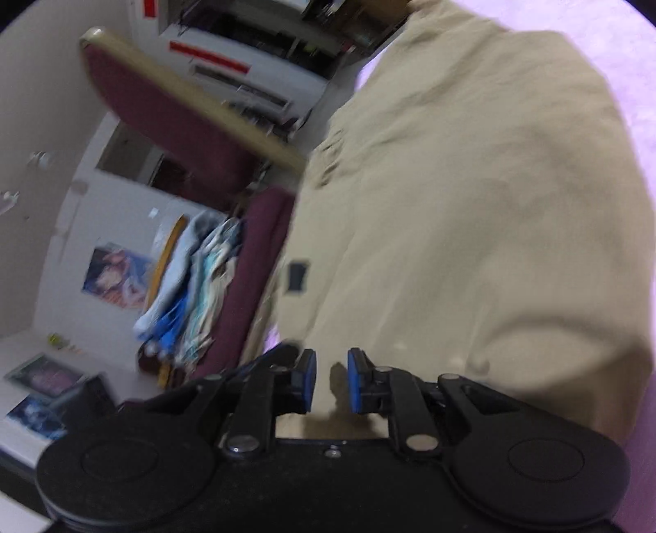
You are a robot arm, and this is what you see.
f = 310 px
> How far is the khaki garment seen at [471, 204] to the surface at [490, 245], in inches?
1.0 in
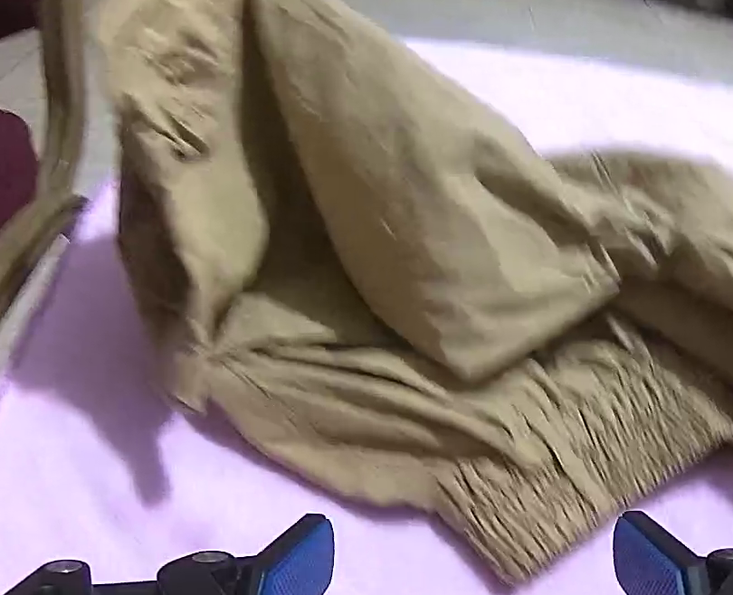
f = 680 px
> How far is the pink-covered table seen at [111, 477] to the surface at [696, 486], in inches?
9.9 in
